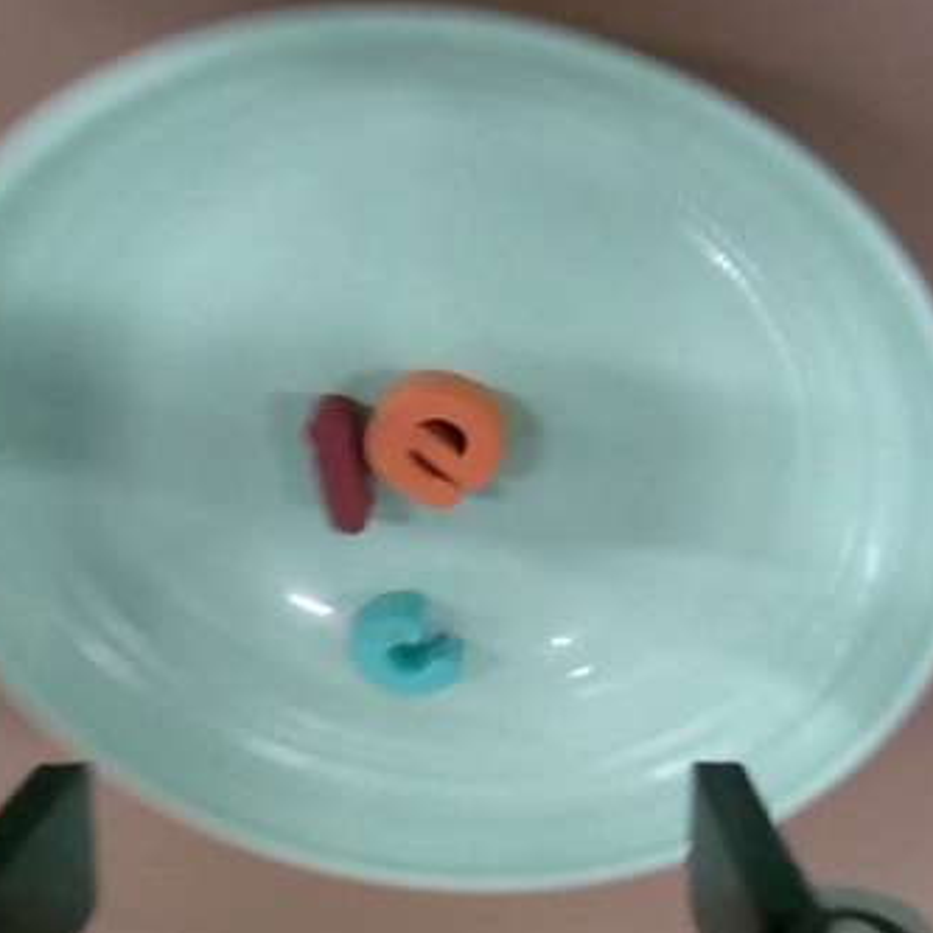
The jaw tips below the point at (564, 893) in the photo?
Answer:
No.
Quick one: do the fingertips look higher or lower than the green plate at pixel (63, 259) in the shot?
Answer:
In the shot, the fingertips appear lower than the green plate at pixel (63, 259).
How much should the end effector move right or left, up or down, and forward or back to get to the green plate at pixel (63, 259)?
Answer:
About 6.0 centimeters left, 8.1 centimeters up and 3.3 centimeters forward.
